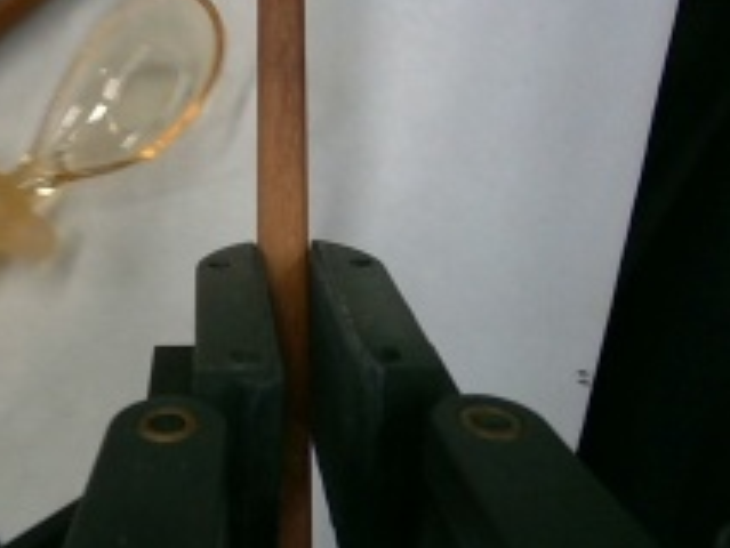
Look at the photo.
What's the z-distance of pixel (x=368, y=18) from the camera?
Maybe 0.161 m.
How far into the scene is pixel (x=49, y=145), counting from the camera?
Its depth is about 0.142 m.
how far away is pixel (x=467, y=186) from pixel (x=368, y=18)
0.042 m
